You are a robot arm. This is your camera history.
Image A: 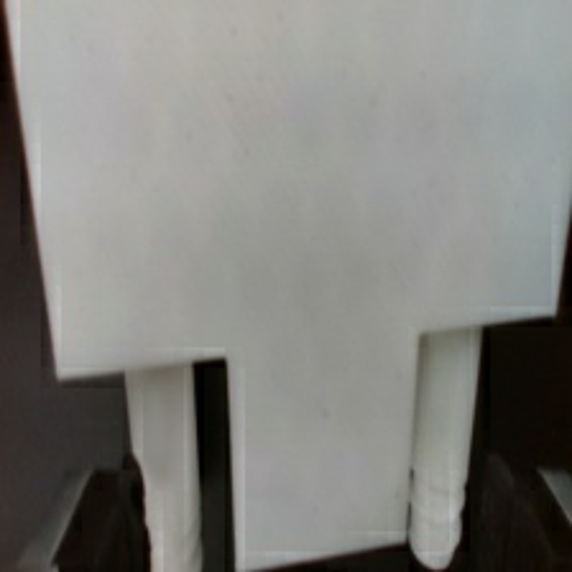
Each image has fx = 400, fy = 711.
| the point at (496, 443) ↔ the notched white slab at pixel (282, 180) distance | 9.8 centimetres. |
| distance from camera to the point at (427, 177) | 8.0 centimetres. |
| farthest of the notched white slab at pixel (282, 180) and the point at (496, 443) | The point at (496, 443). |
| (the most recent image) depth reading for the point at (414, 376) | 8.9 centimetres. |
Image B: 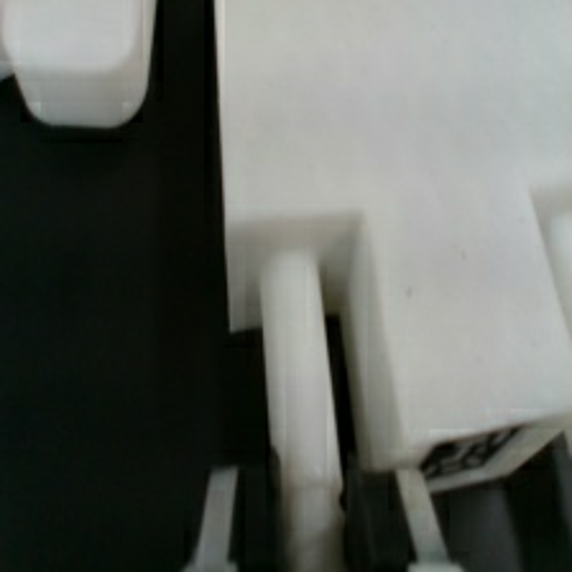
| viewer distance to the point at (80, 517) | 9.3 centimetres. |
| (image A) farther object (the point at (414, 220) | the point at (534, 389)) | The point at (534, 389). |
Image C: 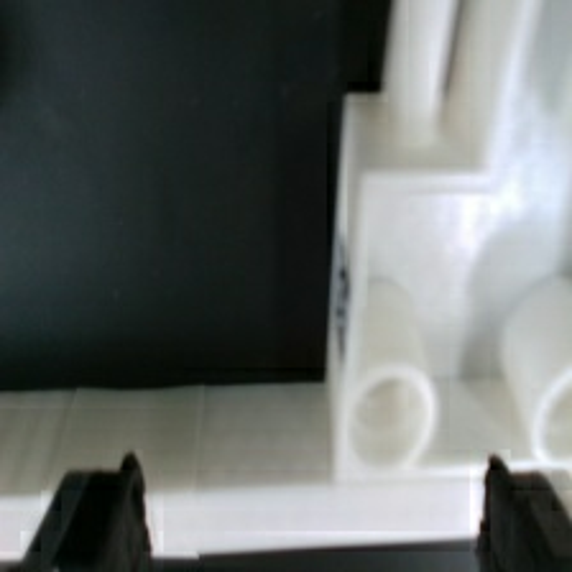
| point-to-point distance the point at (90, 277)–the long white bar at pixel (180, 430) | 4.5 centimetres. |
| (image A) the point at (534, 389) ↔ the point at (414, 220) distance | 7.8 centimetres. |
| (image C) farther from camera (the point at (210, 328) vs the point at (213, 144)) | The point at (210, 328). |
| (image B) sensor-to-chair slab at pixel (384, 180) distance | 10.3 centimetres. |
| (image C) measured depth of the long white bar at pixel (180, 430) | 15.4 centimetres. |
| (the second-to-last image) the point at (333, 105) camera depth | 10.7 centimetres. |
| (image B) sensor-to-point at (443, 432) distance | 8.7 centimetres. |
